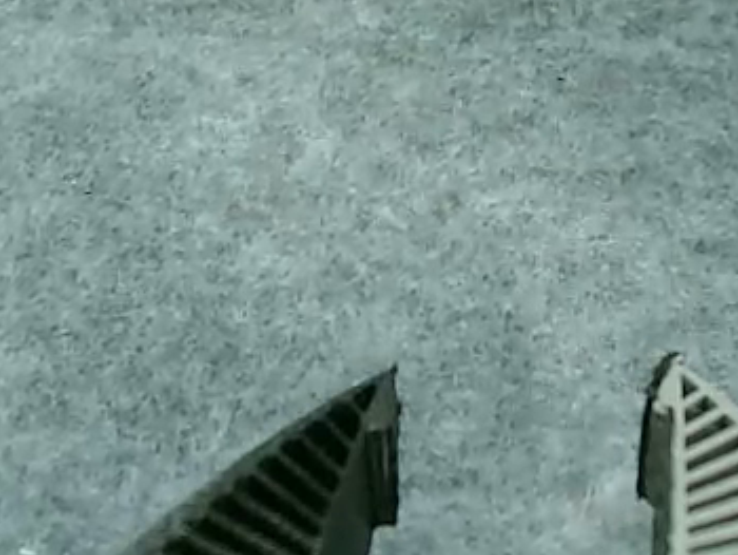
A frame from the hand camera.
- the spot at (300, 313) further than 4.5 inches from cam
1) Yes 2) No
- 1
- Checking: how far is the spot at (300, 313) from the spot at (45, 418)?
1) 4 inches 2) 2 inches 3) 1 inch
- 2
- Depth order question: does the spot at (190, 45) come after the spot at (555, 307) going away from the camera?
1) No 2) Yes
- 2
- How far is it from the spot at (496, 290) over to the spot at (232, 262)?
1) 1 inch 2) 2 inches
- 2
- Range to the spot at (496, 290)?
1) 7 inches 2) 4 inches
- 1
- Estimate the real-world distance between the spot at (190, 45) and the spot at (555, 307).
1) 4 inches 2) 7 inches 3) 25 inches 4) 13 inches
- 1
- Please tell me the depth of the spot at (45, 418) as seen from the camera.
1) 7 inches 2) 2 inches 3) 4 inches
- 1
